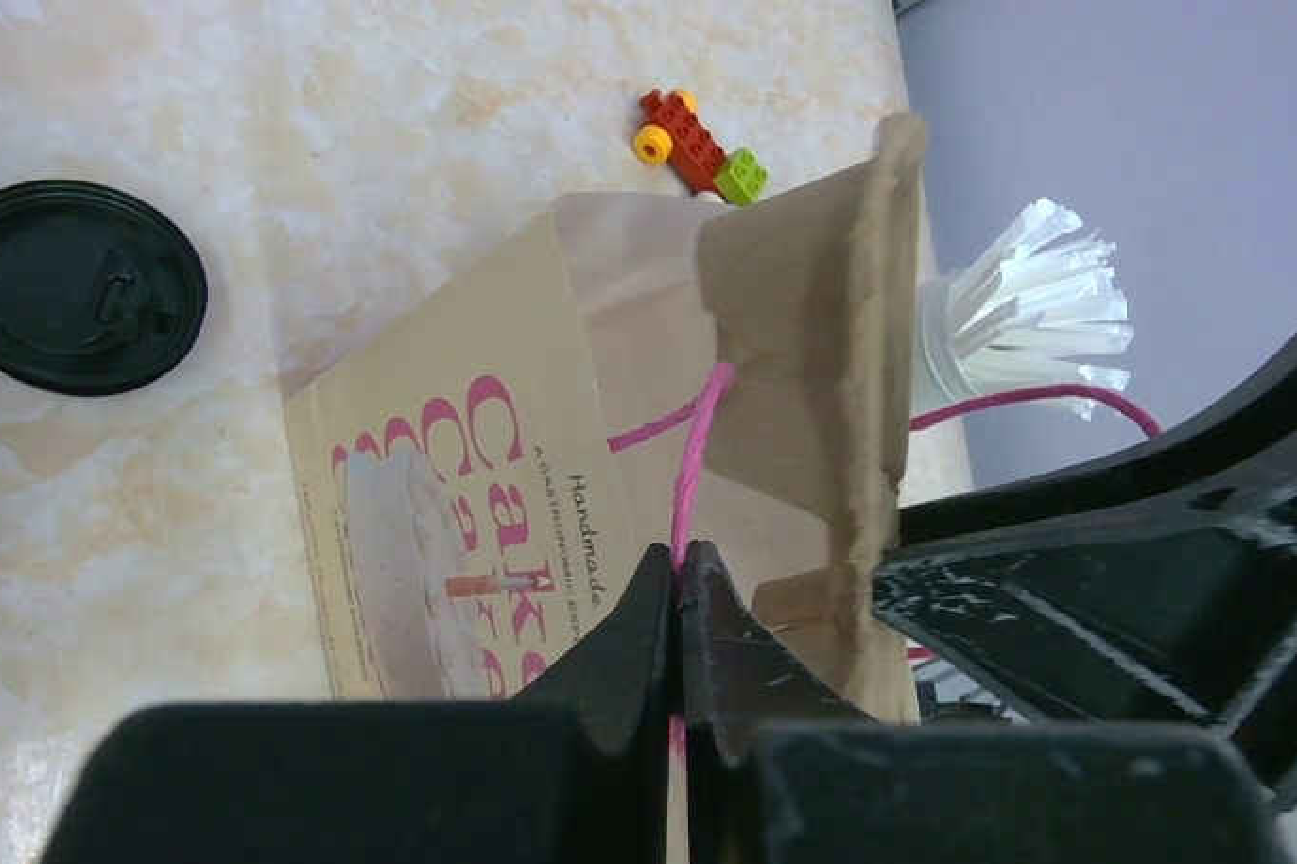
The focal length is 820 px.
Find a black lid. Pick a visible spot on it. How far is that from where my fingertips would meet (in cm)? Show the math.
Where the fingertips would meet: pixel (680, 560), depth ≈ 14.9 cm
Black lid: pixel (69, 269), depth ≈ 35.2 cm
Ahead = object depth − fingertip depth = 35.2 − 14.9 = 20.3 cm
Right of the fingertips ≈ -26.7 cm
Down from the fingertips ≈ -10.0 cm
Total distance = √(ahead² + right² + down²) = √(20.3² + (-26.7)² + (-10.0)²) = 35.0 cm
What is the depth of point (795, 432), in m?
0.186
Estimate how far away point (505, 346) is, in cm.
24.2
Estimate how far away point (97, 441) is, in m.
0.368
